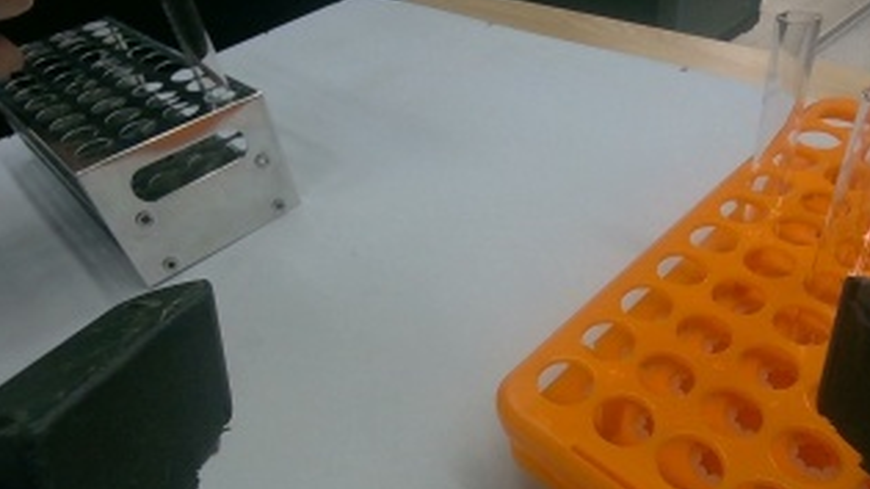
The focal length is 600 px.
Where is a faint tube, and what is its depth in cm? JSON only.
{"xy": [799, 23], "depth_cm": 20.9}
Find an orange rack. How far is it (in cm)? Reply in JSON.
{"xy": [664, 424], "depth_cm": 17.7}
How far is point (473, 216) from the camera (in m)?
0.34
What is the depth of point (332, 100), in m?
0.47
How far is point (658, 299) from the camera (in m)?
0.21
